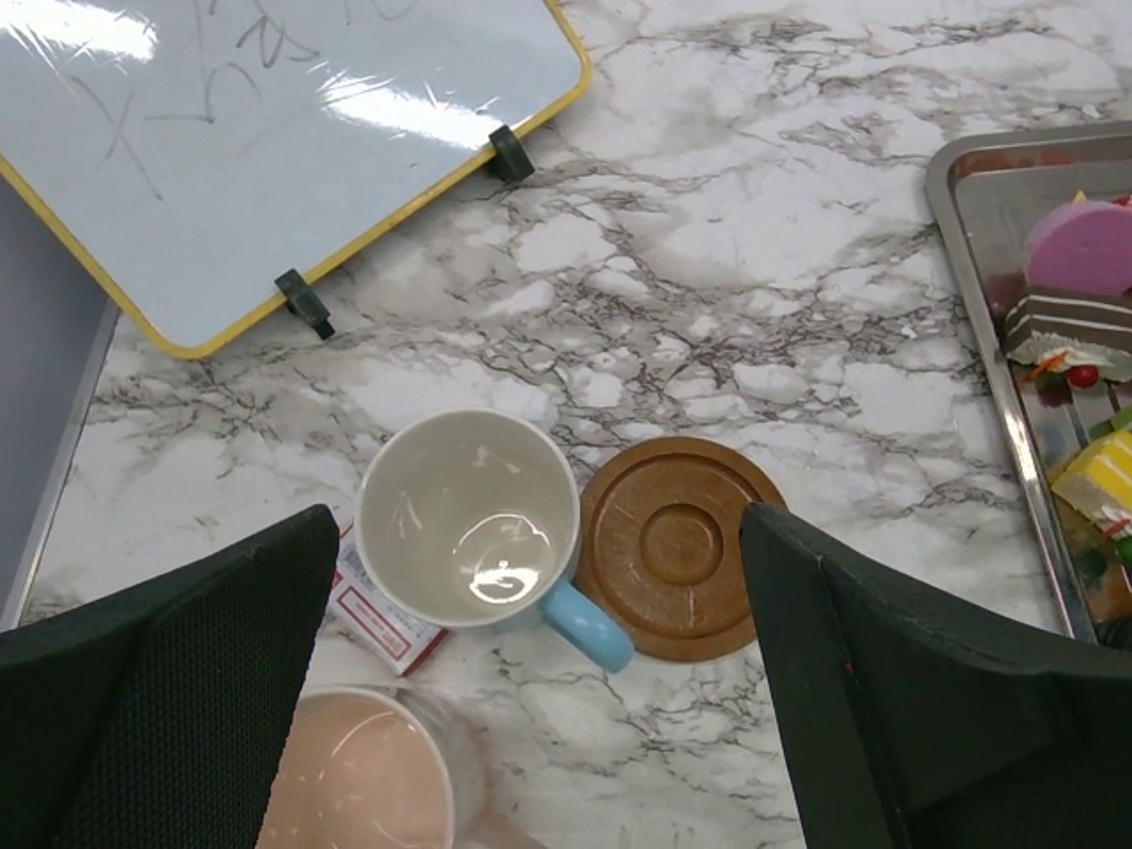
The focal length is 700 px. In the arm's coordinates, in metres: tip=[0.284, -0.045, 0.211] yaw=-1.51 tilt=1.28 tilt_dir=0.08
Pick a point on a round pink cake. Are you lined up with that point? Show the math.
Round pink cake: pixel (1079, 248)
Where the gripper would land, going straight down: (569, 602)
Gap right in the image ≈ 0.258 m
Gap up in the image ≈ 0.182 m
Image right, in the arm's axes = (cos(yaw), sin(yaw)) = (cos(-1.51), sin(-1.51)) = (0.061, -0.998)
Image up, in the arm's axes = (-sin(yaw), cos(yaw)) = (0.998, 0.061)
Move = gap right * image right + gap up * image up = 0.258 * (0.061, -0.998) + 0.182 * (0.998, 0.061) = (0.197, -0.246) m
Target = tip + move = (0.284, -0.045) + (0.197, -0.246) = (0.481, -0.291) m
Distance to move = sqrt(0.197^2 + (-0.246)^2) = 0.315 m
Lined up (within 0.02 m)? 0.315 >= 0.02, so no
